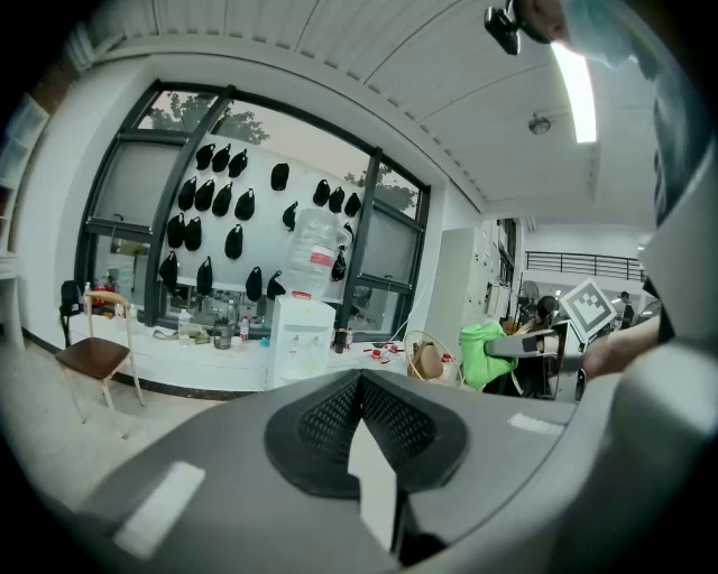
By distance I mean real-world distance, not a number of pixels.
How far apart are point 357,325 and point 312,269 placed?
111.6cm

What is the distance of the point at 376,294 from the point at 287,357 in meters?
1.269

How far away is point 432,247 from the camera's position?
76.57 inches

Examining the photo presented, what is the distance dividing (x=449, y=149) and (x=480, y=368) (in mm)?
2574

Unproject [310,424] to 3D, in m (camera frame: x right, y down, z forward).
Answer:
(-0.021, 0.061, 0.061)

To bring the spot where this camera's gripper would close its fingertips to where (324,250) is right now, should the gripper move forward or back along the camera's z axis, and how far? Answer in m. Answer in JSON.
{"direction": "forward", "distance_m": 0.760}

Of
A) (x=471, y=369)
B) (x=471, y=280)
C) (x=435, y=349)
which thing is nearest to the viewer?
(x=471, y=369)

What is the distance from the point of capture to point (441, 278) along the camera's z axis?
5.851 ft

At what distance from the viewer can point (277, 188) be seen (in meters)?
1.231

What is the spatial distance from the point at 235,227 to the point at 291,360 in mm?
1097

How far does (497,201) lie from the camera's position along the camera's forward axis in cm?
228.0

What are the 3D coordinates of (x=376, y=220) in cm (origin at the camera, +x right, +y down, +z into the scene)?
(20.0, -71.0, 172.0)

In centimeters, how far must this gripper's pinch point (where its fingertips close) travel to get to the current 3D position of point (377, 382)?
2.2

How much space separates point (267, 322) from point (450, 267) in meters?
1.910

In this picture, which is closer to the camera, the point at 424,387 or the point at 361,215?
the point at 424,387

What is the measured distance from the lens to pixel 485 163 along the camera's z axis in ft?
5.334

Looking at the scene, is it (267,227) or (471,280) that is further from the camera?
(471,280)

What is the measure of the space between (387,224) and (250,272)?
1.444 metres

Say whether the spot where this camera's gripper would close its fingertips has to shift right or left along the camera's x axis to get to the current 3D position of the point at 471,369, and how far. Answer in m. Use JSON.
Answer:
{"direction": "right", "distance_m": 0.174}

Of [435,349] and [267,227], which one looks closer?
[435,349]

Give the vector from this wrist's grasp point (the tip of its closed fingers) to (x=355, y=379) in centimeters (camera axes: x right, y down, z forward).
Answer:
(-0.9, 0.3, -1.5)

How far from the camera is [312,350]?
2.904 ft

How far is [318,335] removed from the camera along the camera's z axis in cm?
88.7

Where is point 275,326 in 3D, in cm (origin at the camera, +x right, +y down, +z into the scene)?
(-43.5, 21.3, 83.3)

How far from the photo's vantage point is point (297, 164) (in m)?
1.295

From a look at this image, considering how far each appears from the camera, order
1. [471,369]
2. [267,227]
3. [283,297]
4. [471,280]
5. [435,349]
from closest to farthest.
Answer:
[471,369] < [283,297] < [435,349] < [267,227] < [471,280]

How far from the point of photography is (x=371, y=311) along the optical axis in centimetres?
191.0
